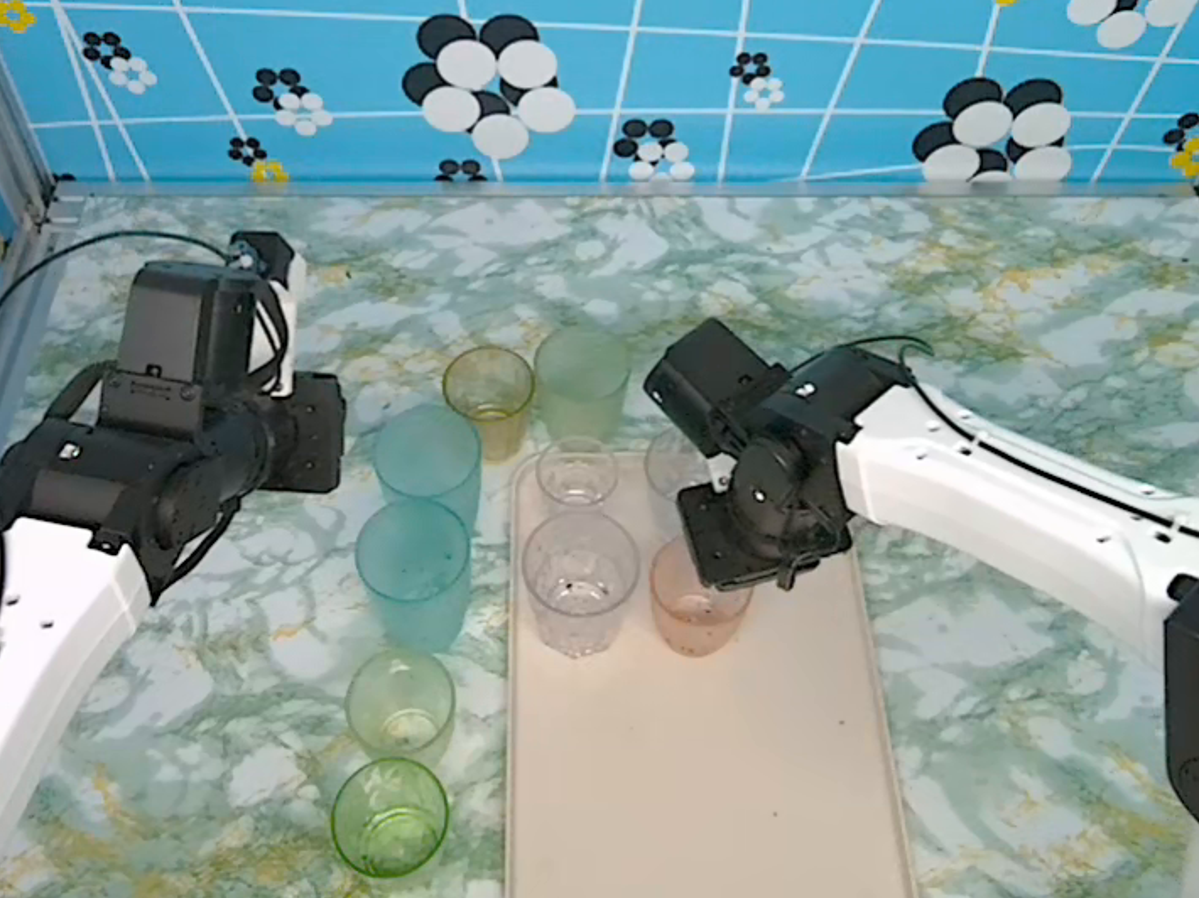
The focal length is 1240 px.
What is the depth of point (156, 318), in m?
0.584
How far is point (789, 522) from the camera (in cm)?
72.5
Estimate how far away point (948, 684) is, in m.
0.917
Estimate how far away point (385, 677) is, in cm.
84.1
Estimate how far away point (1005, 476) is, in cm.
56.5
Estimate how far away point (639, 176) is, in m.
1.274
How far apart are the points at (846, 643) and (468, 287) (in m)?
0.461
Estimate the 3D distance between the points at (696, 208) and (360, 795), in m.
0.645
